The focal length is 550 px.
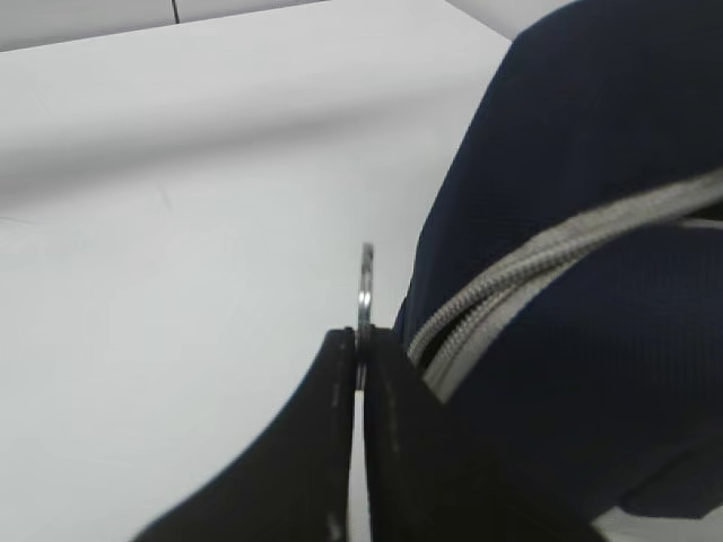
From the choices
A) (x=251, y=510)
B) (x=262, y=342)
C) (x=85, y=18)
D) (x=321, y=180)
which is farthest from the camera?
(x=85, y=18)

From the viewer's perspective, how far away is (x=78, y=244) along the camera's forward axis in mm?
374

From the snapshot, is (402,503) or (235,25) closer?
(402,503)

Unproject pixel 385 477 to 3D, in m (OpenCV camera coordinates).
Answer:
(0.003, 0.028, 0.069)

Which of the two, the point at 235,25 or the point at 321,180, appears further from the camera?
the point at 235,25

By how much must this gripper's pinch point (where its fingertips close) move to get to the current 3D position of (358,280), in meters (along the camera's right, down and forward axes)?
(-0.002, -0.006, 0.240)

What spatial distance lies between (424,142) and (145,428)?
12.65 inches

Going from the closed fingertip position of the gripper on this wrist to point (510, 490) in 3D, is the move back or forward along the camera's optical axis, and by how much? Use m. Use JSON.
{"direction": "back", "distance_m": 0.057}

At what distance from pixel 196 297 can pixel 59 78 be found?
332 mm

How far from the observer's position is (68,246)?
372mm

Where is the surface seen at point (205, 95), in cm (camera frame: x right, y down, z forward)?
(-15.0, -14.7, 52.7)

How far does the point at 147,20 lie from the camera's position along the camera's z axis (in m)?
0.629

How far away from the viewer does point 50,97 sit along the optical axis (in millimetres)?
510

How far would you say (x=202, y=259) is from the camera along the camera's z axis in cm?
37.0

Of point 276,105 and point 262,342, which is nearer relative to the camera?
point 262,342

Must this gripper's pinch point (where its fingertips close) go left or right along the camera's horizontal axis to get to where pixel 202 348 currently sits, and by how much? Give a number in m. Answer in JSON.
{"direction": "left", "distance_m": 0.091}

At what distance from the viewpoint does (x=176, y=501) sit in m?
0.256

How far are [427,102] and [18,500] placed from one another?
444 millimetres

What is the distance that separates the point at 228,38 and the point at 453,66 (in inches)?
9.90

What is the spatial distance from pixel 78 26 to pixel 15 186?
0.271 metres

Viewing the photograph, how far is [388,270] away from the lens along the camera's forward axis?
0.371 metres

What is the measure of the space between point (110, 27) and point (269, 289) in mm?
435

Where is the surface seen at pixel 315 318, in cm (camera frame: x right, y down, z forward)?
(-2.9, 4.2, 33.7)

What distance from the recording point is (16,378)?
298 mm

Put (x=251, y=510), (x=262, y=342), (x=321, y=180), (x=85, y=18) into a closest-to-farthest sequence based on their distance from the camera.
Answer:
(x=251, y=510), (x=262, y=342), (x=321, y=180), (x=85, y=18)

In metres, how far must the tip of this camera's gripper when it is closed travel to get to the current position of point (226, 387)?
0.199

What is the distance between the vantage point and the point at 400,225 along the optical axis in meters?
0.405
